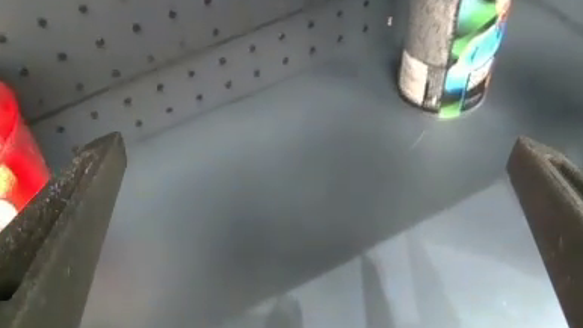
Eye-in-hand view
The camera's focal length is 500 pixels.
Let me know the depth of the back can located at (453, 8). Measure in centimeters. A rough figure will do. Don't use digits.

thirty centimetres

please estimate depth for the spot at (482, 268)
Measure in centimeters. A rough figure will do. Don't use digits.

twenty-eight centimetres

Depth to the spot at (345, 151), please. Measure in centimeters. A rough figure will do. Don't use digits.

thirty-four centimetres

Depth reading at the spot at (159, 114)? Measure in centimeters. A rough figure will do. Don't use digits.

thirty-four centimetres

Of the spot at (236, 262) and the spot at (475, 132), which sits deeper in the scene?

the spot at (475, 132)

